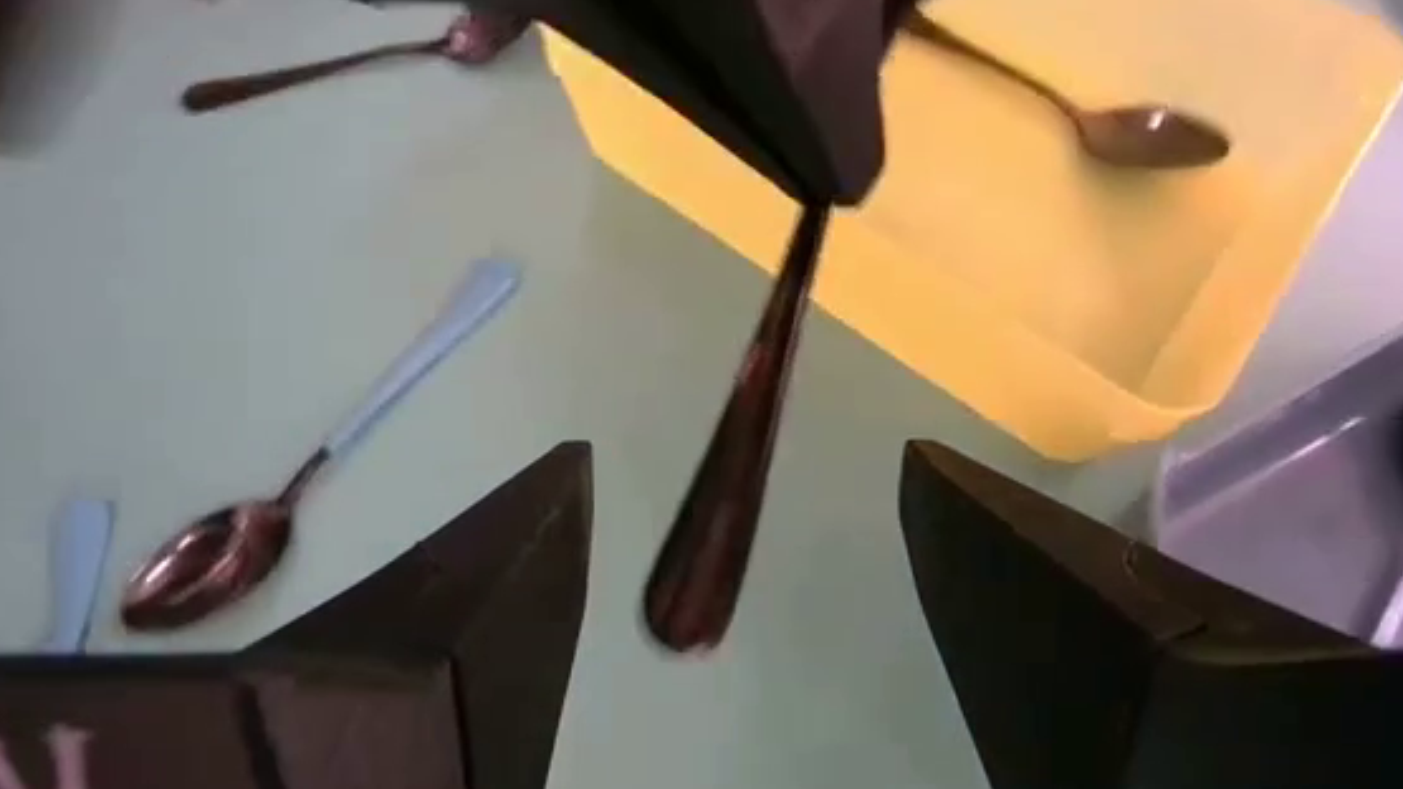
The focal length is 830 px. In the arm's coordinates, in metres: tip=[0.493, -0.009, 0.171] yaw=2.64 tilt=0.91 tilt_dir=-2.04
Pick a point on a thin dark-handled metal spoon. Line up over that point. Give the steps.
Thin dark-handled metal spoon: pixel (739, 451)
Going straight down, the gripper lands at: (765, 528)
Error right in the image ≈ -0.004 m
Error up in the image ≈ 0.011 m
Image right, in the arm's axes = (cos(yaw), sin(yaw)) = (cos(2.64), sin(2.64)) = (-0.877, 0.481)
Image up, in the arm's axes = (-sin(yaw), cos(yaw)) = (-0.481, -0.877)
Move = error right × image right + error up × image up = -0.004 × (-0.877, 0.481) + 0.011 × (-0.481, -0.877) = (-0.002, -0.012) m
New position = tip + move = (0.493, -0.009) + (-0.002, -0.012) = (0.491, -0.021) m
Length of the move = √((-0.002)² + (-0.012)²) = 0.012 m
Lined up before the move (within 0.02 m)? 0.012 < 0.02, so yes
